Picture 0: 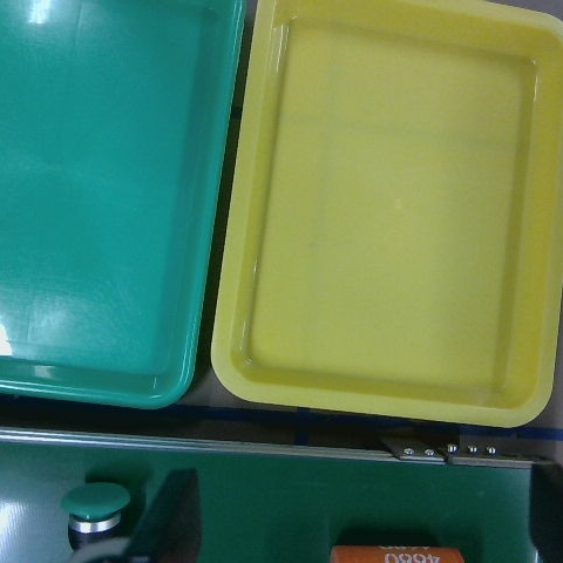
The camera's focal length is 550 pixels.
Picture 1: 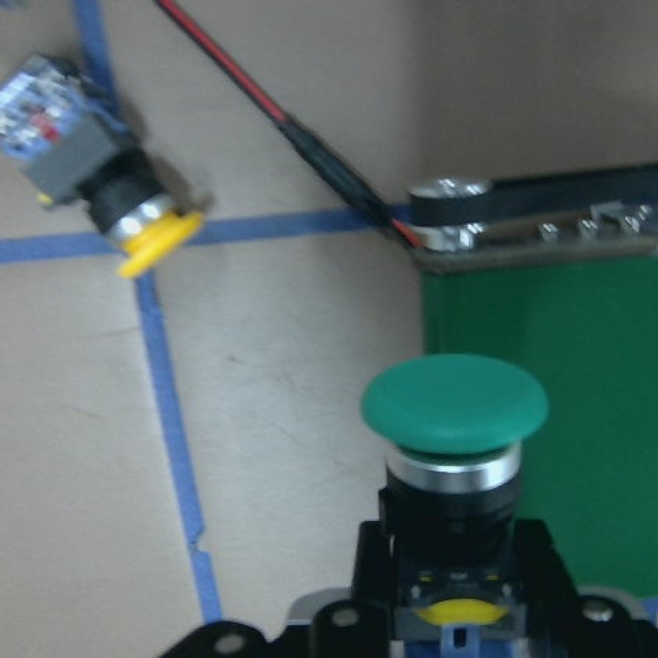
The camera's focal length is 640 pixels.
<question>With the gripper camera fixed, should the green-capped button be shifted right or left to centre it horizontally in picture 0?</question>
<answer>right</answer>
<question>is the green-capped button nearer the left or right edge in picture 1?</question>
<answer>right</answer>
